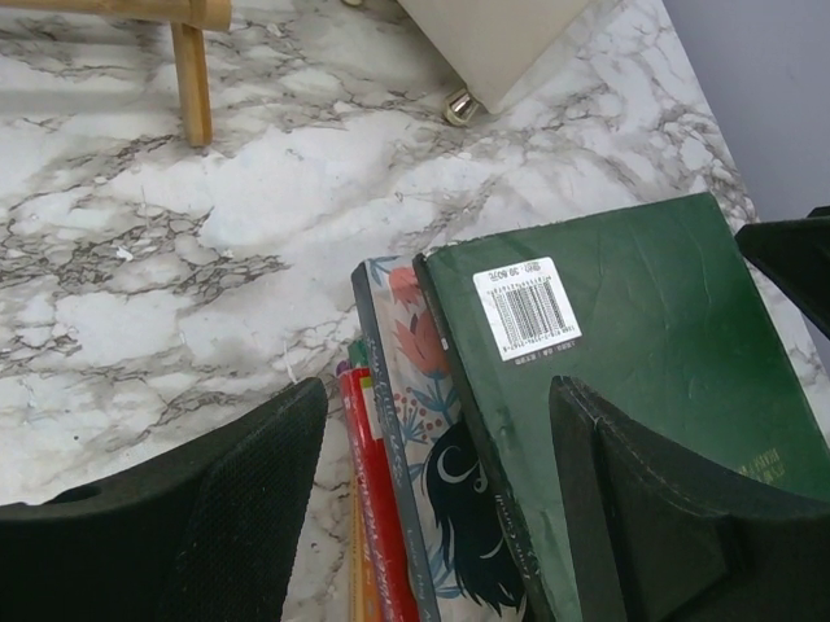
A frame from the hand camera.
Give me the side offset to the green book located at x=610, y=298, measured from the fingertips. In centimetres, please.
Answer:
6.3 to the right
Measured only along the gripper's pointing direction, how far away from the fingertips is the green book located at x=610, y=298, in centimetres? Digits only.
Answer:
6.1
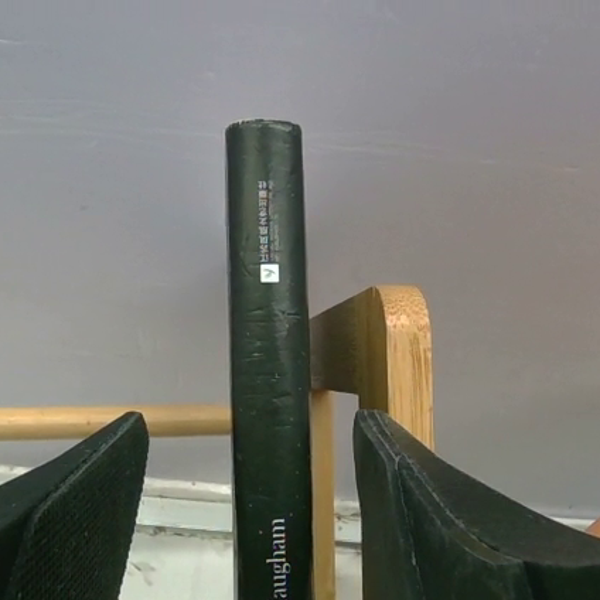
Give me the side offset to the dark green book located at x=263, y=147, measured from the fingertips. In centimetres, please.
Answer:
0.4 to the right
Measured only along the gripper's pointing direction, how far away from the fingertips is the dark green book, in centimetres? Digits only.
Answer:
3.1
